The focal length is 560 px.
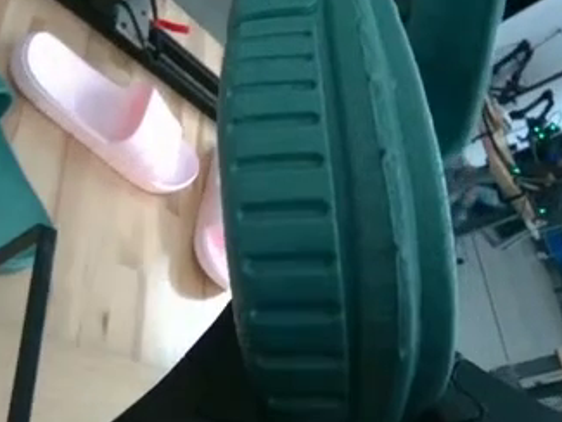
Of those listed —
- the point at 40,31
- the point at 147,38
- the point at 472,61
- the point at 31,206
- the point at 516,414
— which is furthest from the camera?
the point at 147,38

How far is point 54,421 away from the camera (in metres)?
0.45

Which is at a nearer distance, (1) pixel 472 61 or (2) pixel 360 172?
(2) pixel 360 172

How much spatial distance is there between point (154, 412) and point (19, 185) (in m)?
0.47

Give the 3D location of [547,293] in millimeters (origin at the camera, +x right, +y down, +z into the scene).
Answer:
(2504, 773, 5381)

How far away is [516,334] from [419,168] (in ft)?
17.90

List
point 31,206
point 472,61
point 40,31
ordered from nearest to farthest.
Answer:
point 472,61
point 31,206
point 40,31

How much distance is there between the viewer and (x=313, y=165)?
7.0 centimetres

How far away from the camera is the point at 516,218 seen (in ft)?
12.48

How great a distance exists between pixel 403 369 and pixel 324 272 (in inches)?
0.61

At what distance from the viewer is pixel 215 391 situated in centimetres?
6.7

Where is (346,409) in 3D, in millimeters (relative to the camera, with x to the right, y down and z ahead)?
(8, 25, 71)

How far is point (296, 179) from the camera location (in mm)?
70

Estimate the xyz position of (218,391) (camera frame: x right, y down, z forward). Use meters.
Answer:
(-0.007, 0.021, 0.067)

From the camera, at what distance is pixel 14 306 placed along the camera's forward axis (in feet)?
1.35

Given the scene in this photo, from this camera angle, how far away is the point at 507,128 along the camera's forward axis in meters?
3.83

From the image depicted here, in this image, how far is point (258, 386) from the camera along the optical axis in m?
0.07

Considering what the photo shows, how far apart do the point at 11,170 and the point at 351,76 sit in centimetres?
47.7

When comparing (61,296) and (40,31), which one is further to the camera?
(40,31)

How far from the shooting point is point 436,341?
0.07m

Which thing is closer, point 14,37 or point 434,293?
point 434,293

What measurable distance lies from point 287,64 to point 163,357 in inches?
21.83
